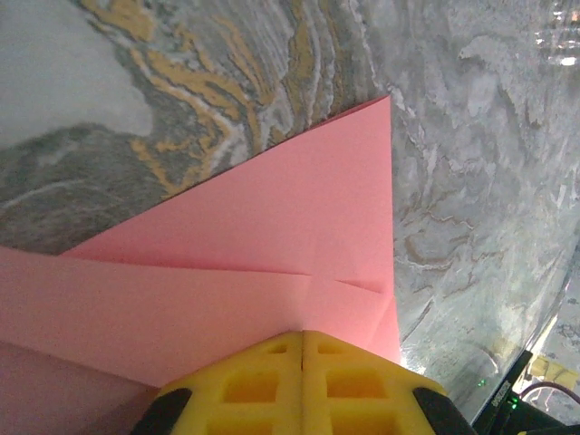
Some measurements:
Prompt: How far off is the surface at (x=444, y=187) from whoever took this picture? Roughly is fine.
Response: 13 cm

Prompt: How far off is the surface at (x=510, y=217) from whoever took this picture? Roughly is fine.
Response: 21 cm

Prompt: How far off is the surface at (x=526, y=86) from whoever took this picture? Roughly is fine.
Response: 16 cm

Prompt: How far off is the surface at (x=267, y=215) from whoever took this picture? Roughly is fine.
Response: 7 cm

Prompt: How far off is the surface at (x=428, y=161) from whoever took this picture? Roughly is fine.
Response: 11 cm

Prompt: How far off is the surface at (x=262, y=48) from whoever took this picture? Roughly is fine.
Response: 6 cm

